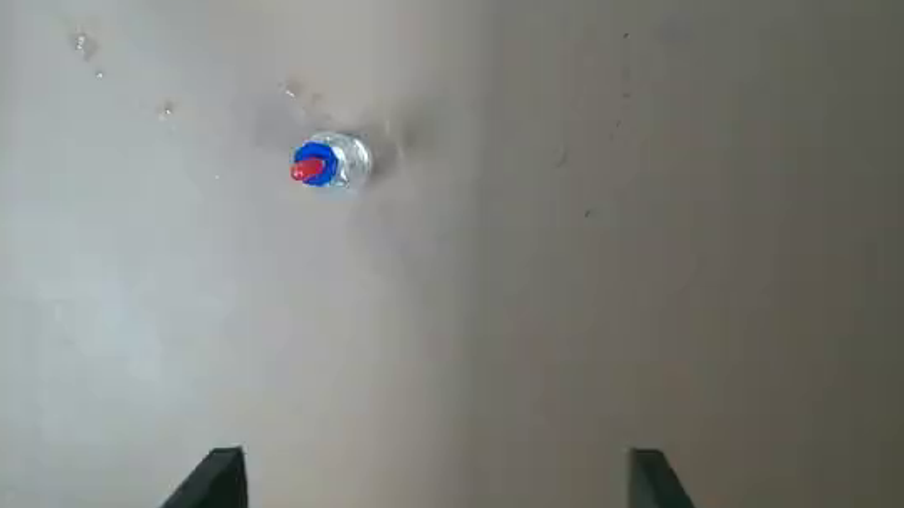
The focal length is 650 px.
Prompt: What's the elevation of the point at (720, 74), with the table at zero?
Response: ~0.0cm

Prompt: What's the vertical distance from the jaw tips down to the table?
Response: ~47.5cm

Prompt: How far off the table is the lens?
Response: ~62.4cm

